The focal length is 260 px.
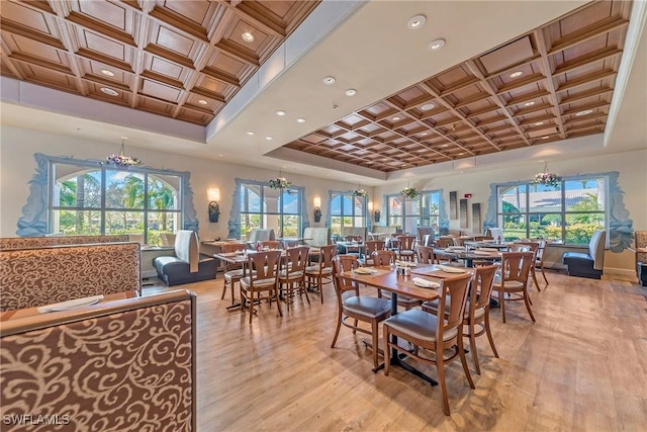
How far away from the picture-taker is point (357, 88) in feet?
11.5

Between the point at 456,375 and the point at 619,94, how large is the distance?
4.50 meters

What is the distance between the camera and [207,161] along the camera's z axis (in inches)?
280

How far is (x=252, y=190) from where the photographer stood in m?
8.15

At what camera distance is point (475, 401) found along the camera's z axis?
1992 millimetres

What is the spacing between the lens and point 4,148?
15.6ft

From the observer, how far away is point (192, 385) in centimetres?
111

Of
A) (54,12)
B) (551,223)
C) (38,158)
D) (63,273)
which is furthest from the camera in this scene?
(551,223)

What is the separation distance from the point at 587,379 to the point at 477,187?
7.43 metres

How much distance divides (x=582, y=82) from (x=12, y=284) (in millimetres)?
6807

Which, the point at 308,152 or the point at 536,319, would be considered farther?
the point at 308,152

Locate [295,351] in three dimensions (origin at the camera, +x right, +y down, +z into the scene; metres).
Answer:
(-0.29, 1.41, 2.72)

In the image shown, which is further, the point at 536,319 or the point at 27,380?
the point at 536,319

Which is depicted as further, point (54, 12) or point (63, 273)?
point (54, 12)

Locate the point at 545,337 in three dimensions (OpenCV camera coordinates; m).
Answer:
(2.58, 1.41, 3.04)

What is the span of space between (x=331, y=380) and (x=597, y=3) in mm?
4327

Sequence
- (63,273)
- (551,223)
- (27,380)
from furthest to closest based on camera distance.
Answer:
(551,223) > (63,273) > (27,380)

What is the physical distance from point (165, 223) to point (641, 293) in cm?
1009

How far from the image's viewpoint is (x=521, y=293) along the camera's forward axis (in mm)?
4707

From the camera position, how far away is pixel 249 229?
806 cm

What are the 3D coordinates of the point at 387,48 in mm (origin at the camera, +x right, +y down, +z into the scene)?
(659, -1723, 2680)

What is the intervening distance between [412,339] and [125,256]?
2.73 metres

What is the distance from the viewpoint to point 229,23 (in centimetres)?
284
